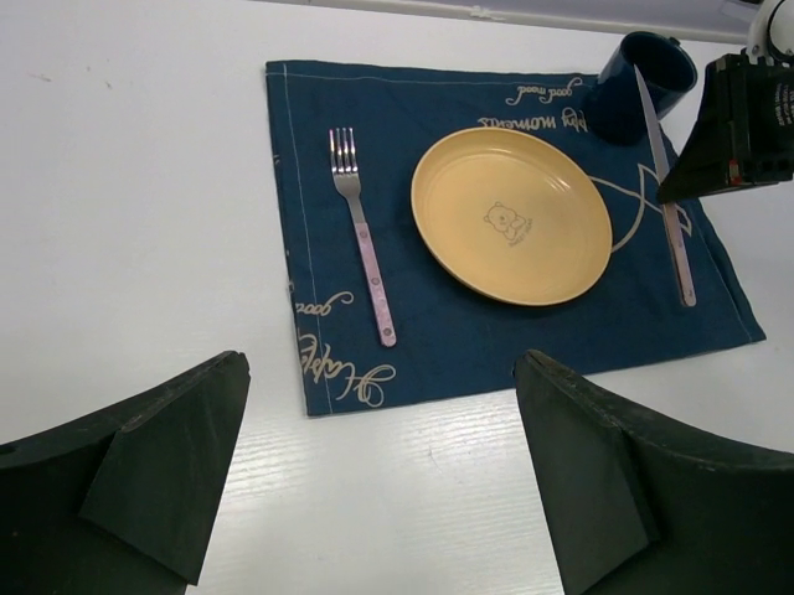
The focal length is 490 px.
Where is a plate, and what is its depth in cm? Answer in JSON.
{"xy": [511, 216], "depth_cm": 47.7}
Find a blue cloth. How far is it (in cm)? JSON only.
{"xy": [462, 340], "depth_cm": 41.6}
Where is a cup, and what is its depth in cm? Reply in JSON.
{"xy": [613, 104], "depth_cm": 52.4}
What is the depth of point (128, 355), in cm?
35.6
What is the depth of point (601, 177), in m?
0.53
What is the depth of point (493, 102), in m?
0.54
